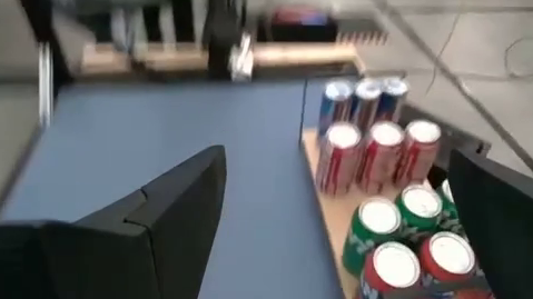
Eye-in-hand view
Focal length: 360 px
Q1. Pretend the robot grabs the Coke can at (341, 156) and brings it to the red Coca-Cola can at (422, 137). Does the gripper carry it left or right in the frame?
A1. right

Q2. Would the Coke can at (341, 156) turn out too wide for fingers spreading to 0.04 metres? Answer yes or no.
A2. yes

Q3. If the green can at (375, 226) had to go to where the Coke can at (341, 156) is, what would the move be in the camera's left/right, up/down and forward/back directions? I need it in metres. Positive means right and down and forward.
A3. [-0.034, -0.070, 0.122]

